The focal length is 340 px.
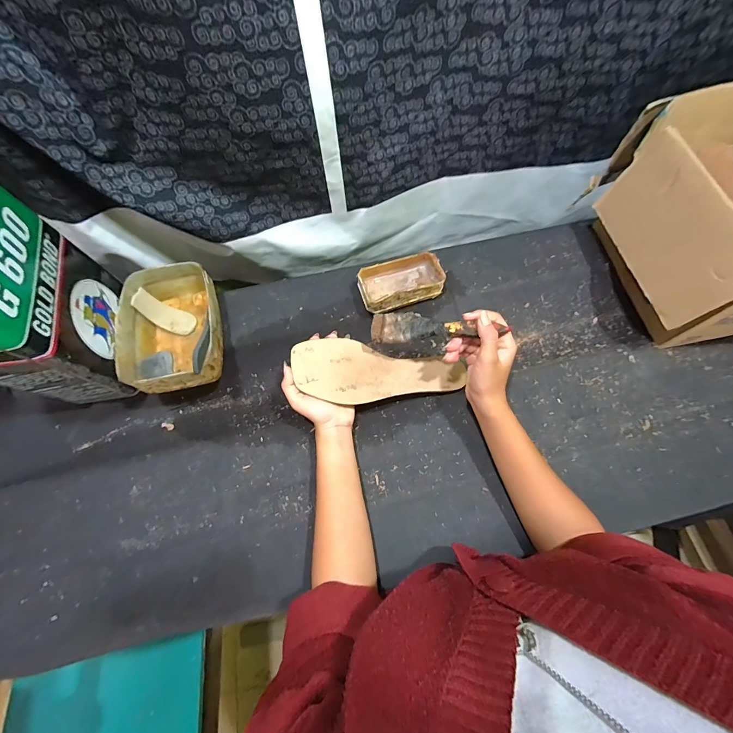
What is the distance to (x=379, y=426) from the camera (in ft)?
1.534

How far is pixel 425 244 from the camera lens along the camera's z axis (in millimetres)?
852

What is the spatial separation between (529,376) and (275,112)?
0.525 m

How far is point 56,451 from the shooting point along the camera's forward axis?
0.491 metres

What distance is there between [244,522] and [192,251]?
0.636 m

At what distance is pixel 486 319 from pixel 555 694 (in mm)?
300

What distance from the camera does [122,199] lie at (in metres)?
0.538

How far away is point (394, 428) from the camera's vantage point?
0.467m

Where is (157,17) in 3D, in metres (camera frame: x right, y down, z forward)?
(-0.229, -0.381, 0.367)

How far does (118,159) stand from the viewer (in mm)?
517

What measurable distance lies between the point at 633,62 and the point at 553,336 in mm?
456

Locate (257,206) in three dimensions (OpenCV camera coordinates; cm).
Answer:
(-20.3, -30.0, 62.9)

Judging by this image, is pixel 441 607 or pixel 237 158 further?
pixel 237 158

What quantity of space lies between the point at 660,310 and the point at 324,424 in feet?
1.525

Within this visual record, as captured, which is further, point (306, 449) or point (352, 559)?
point (306, 449)

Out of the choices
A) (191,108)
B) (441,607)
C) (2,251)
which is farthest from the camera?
(191,108)

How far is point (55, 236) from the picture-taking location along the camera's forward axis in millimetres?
387

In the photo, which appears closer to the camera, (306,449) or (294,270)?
(306,449)

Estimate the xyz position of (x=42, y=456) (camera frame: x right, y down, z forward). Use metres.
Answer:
(-0.466, 0.130, 0.483)

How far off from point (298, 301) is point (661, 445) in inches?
21.87

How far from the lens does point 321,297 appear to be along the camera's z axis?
0.542 metres

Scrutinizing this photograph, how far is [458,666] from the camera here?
0.199m

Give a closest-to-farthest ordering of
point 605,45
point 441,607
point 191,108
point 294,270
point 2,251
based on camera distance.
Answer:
point 441,607
point 2,251
point 191,108
point 605,45
point 294,270
